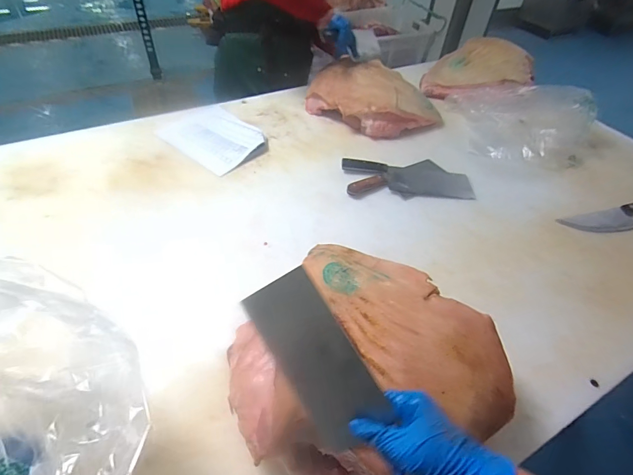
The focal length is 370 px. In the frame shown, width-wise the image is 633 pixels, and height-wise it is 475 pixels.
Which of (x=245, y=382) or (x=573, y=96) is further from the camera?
(x=573, y=96)

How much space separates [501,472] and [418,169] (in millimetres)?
850

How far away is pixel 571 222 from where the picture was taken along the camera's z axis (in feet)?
3.24

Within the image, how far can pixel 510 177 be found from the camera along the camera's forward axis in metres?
1.09

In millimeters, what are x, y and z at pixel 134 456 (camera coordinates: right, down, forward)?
(-193, 232, 387)

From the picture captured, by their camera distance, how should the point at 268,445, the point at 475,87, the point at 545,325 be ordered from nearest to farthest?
the point at 268,445
the point at 545,325
the point at 475,87

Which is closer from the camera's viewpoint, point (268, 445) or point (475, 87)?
point (268, 445)

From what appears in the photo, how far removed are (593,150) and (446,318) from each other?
3.332 ft

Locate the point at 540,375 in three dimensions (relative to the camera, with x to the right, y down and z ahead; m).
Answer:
(0.388, 0.239, 0.633)

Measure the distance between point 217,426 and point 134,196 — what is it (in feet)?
2.03

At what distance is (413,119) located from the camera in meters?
1.19

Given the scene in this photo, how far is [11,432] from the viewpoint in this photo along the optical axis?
421mm

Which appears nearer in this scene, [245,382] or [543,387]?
[245,382]

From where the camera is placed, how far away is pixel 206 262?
0.77 meters

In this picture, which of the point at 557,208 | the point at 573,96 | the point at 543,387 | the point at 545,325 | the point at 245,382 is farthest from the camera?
the point at 573,96

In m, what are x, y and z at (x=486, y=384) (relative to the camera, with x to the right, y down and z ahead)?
(0.221, 0.191, 0.475)

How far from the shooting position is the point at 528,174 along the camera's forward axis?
108.7cm

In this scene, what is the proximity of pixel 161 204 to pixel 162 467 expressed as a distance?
0.59 metres

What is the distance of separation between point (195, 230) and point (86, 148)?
465 millimetres

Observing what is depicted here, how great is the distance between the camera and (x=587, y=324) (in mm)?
706

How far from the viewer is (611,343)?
2.223 feet

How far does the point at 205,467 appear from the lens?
50.5 cm

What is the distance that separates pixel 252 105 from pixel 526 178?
2.997ft
